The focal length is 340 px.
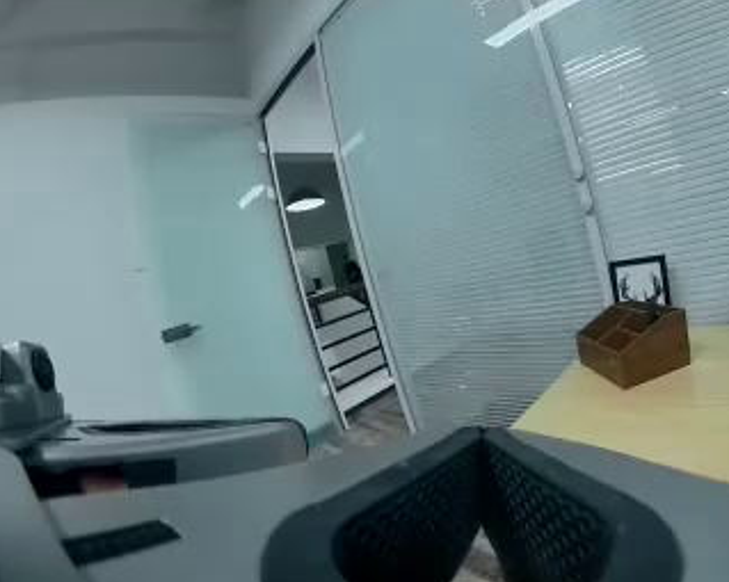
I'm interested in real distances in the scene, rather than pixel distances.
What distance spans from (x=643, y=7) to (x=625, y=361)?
91.3 centimetres

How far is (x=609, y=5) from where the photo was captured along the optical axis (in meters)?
0.586

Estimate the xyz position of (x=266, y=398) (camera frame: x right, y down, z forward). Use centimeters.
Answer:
(-66.2, 69.6, 234.5)

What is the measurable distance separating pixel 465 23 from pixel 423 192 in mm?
652

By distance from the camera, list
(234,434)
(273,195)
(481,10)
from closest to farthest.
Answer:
(234,434), (481,10), (273,195)

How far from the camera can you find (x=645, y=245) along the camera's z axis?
27.07 inches

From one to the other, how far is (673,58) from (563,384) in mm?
858

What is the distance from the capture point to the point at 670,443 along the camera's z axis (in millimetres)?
318

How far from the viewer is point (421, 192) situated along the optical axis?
132.4cm

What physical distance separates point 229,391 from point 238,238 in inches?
38.74

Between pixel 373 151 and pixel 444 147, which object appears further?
pixel 373 151

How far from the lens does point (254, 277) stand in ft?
8.023

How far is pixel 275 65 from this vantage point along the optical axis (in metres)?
2.172

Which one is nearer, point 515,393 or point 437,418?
point 515,393

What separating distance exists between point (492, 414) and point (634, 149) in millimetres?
1105

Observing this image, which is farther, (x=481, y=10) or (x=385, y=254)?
(x=385, y=254)

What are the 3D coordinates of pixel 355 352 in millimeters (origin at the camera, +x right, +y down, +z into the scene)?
(-82, 494, 2856)

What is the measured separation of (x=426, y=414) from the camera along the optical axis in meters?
1.644

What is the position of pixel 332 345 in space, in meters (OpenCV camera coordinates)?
(-0.244, 0.406, 2.673)

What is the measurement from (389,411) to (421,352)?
114.9 centimetres

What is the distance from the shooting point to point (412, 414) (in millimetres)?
1733

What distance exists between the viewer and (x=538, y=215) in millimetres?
938

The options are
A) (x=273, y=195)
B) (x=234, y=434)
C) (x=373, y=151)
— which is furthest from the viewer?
(x=273, y=195)
